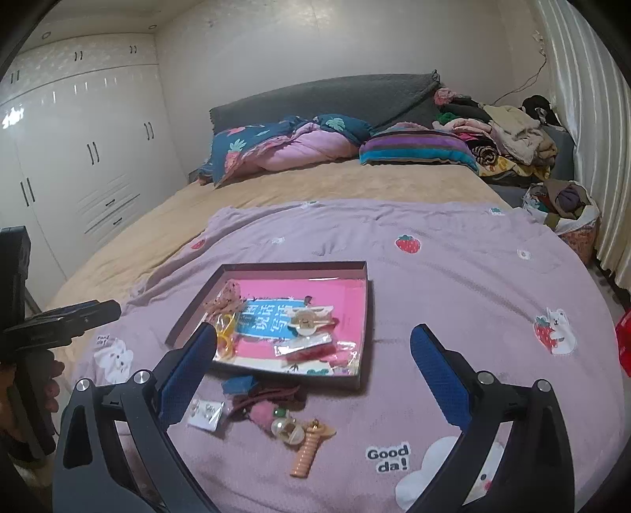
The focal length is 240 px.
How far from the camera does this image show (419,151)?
104.3cm

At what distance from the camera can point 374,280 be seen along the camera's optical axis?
1.406 ft

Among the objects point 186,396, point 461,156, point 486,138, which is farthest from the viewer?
point 486,138

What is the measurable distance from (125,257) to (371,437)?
1.044 metres

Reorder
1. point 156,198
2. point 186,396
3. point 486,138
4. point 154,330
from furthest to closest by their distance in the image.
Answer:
point 156,198 → point 486,138 → point 154,330 → point 186,396

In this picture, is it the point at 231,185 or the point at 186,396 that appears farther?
the point at 231,185

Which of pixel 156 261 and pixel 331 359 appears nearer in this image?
pixel 331 359

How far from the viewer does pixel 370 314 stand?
1.203ft

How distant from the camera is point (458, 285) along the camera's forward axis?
0.368 meters

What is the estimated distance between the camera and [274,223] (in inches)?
27.38

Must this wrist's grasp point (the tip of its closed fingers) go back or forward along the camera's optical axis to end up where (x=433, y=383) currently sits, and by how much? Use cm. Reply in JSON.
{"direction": "back", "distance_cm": 4.6}

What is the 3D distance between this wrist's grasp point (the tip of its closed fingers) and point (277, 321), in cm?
27.2

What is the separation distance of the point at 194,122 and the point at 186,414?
2.926 metres

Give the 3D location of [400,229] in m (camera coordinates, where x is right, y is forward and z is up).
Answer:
(0.214, 0.564, 0.074)

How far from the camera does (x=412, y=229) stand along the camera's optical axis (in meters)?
0.553

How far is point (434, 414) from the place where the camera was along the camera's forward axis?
0.690 ft

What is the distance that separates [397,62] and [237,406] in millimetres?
2456

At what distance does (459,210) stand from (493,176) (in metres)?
1.042

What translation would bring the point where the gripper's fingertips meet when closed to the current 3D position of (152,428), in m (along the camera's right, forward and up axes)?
(-0.046, -0.086, -0.011)

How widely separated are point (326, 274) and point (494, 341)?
0.319 meters

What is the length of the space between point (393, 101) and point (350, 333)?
78.99 inches

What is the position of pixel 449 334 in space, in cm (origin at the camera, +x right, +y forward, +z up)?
(19.6, 29.7, -10.8)

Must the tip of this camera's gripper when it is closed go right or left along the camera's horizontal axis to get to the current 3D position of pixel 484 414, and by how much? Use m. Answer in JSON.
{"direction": "right", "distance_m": 0.050}

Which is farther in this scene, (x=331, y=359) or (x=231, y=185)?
(x=231, y=185)

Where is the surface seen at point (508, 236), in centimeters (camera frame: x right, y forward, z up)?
(47.3, 44.6, 5.4)

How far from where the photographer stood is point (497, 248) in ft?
1.389

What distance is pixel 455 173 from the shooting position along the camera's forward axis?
35.88 inches
